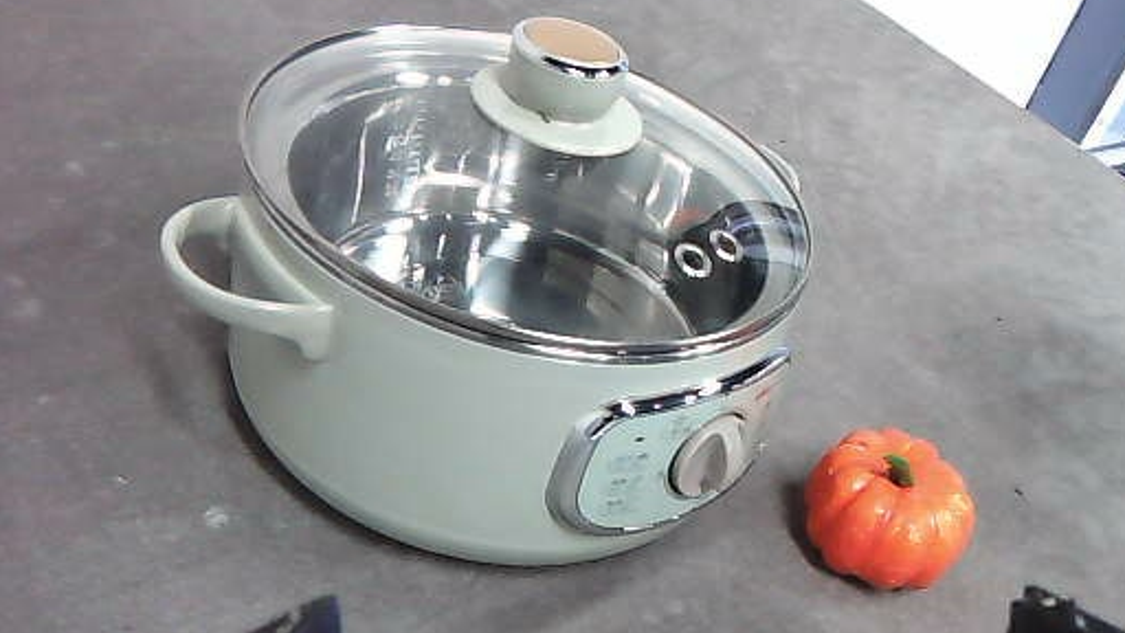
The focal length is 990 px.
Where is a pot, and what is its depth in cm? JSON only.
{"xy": [433, 412], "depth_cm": 36.0}
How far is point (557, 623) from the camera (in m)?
0.430
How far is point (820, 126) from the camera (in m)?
0.892
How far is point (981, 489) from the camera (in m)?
0.578
